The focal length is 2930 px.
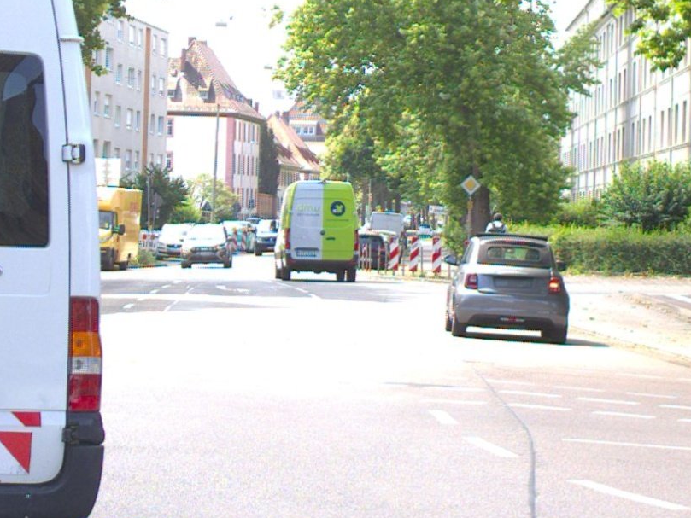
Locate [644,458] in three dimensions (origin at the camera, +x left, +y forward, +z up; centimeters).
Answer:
(-179, 1770, -119)

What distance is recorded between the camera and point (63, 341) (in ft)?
30.5

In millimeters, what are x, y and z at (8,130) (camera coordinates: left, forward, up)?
(1110, 9607, 421)

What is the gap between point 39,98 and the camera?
10159 millimetres

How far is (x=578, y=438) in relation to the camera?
19.1 meters

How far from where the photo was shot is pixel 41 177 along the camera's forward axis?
9849 millimetres

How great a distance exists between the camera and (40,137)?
391 inches

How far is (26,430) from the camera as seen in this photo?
9.23 m

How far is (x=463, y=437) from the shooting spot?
62.0 ft

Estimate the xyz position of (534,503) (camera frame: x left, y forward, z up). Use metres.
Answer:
(-0.94, 14.62, -1.21)

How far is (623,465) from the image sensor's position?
17132mm

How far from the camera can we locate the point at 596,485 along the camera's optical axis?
51.8ft
